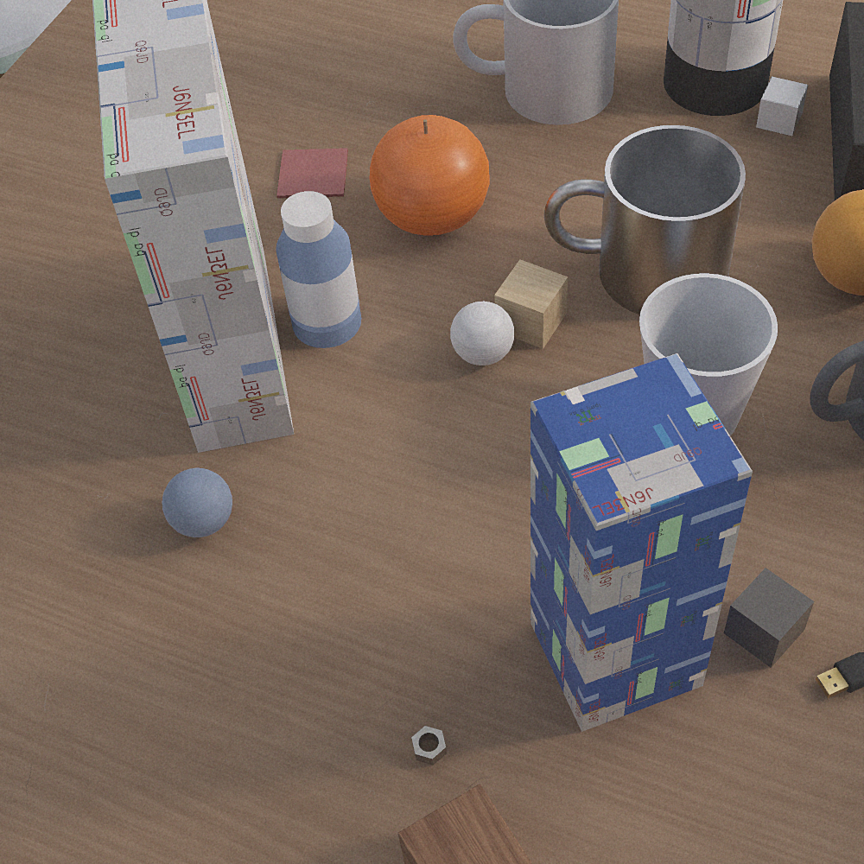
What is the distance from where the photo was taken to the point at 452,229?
0.89 metres

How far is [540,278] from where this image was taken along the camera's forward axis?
2.756ft

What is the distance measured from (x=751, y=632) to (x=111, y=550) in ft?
1.19

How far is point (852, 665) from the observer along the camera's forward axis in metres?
0.70

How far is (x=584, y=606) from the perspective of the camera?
0.60 m

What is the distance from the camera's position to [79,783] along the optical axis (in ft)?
2.28

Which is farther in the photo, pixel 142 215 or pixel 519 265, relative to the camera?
pixel 519 265

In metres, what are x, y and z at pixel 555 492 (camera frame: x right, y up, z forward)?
(0.054, -0.026, 0.585)

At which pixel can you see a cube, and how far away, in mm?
(781, 105), 936 mm

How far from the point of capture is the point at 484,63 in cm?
98.1

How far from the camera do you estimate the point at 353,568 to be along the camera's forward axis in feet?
2.50

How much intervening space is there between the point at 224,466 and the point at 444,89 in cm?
36.5

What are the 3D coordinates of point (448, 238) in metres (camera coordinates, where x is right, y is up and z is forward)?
(0.011, 0.132, 0.913)

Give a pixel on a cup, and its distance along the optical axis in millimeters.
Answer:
(712, 336), 796 millimeters

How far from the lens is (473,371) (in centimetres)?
84.3

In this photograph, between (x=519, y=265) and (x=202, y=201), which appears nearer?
(x=202, y=201)

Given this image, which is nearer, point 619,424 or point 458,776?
point 619,424

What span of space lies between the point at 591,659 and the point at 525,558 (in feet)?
0.44

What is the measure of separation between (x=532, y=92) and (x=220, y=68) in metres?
0.27
